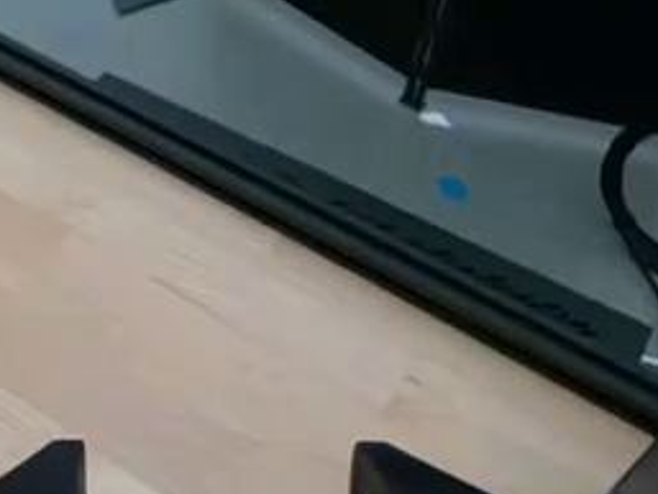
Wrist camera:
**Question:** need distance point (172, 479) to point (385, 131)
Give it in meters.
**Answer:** Looks like 1.334 meters.

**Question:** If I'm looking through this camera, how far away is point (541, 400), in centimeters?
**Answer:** Depth: 43.0 centimeters.

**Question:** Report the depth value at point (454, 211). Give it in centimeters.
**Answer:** Maybe 157.3 centimeters.

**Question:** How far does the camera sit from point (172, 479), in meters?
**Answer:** I'd say 0.378 meters.

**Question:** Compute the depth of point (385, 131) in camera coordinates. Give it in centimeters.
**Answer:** I'd estimate 166.0 centimeters.

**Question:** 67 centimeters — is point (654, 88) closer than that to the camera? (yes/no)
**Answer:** No.

